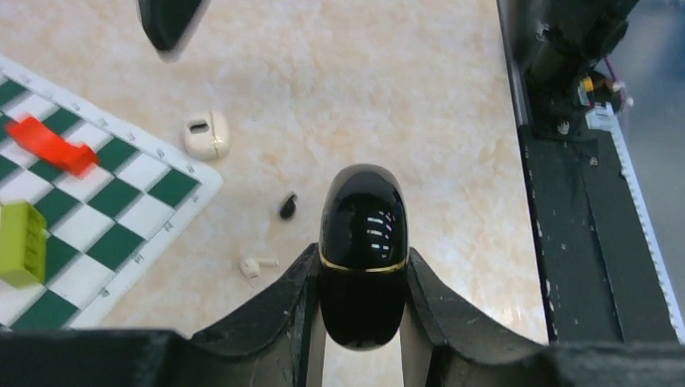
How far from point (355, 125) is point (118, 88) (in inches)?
10.51

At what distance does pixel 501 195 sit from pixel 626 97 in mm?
257

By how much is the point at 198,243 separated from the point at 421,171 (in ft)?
0.773

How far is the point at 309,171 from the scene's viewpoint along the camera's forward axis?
447 millimetres

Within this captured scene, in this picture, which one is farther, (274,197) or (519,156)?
(519,156)

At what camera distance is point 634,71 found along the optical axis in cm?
58.1

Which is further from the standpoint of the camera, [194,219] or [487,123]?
[487,123]

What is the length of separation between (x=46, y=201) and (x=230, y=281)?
189 mm

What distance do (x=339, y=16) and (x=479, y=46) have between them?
0.653 feet

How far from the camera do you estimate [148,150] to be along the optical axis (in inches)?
17.43

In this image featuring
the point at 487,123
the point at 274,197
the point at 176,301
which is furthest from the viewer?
the point at 487,123

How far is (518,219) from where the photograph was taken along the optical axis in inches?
17.14

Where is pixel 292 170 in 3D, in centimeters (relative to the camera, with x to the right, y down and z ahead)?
(-5.1, -2.4, 44.6)

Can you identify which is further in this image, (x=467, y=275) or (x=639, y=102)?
(x=639, y=102)

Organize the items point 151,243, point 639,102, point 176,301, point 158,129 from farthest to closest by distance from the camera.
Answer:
point 639,102, point 158,129, point 151,243, point 176,301

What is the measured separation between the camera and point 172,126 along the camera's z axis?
1.522 feet

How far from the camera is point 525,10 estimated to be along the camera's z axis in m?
0.094

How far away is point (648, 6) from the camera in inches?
26.59

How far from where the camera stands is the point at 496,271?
401mm

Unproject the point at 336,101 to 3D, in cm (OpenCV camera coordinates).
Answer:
(-0.7, -10.7, 50.5)

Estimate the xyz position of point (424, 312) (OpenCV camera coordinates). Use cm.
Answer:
(1.7, 2.4, 8.7)

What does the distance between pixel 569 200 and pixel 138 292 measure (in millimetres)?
431

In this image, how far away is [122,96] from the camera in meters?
0.482
